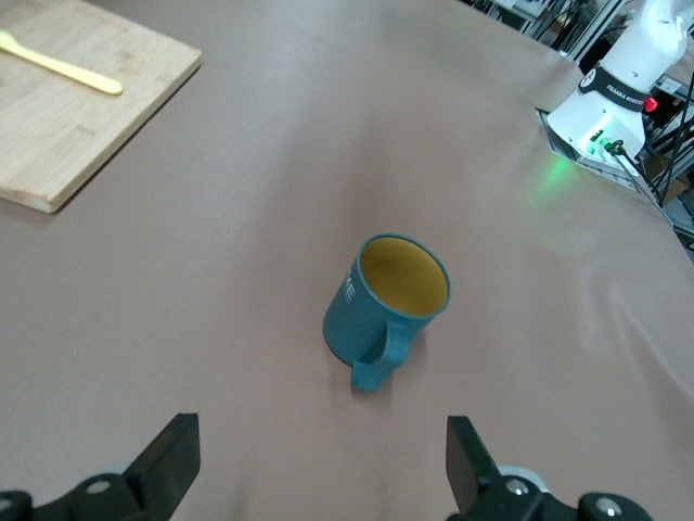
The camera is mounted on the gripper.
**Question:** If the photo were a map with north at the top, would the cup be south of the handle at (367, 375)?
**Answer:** no

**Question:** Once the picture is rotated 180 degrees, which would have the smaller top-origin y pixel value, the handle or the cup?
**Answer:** the handle

